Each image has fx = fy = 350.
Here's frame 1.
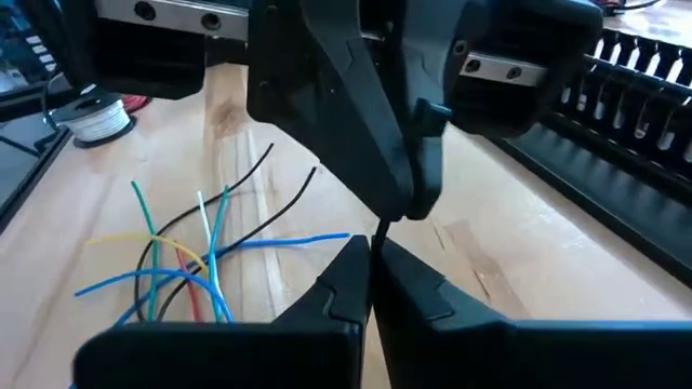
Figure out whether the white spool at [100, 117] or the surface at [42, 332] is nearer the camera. surface at [42, 332]
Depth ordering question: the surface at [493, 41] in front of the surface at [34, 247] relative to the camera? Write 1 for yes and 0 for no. 1
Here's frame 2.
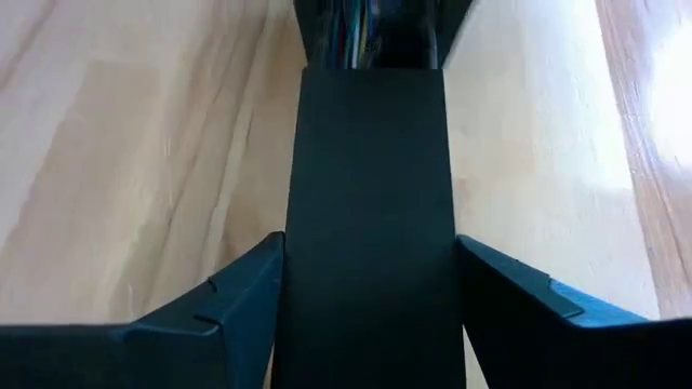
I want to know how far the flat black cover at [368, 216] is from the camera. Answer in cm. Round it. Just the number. 10
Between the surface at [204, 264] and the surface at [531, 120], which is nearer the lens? surface at [204, 264]
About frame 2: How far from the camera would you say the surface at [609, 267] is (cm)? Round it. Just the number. 14
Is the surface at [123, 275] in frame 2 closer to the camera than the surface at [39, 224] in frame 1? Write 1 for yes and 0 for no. 1
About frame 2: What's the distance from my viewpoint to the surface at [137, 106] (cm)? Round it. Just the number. 16
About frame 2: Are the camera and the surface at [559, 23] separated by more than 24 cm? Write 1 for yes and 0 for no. 0
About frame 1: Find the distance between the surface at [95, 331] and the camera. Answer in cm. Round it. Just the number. 18
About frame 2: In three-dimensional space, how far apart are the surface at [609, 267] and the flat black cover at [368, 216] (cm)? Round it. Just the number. 11
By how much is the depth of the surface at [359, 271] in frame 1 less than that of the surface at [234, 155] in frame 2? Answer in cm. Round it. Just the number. 8
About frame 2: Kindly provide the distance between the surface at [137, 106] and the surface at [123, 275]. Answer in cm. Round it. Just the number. 8
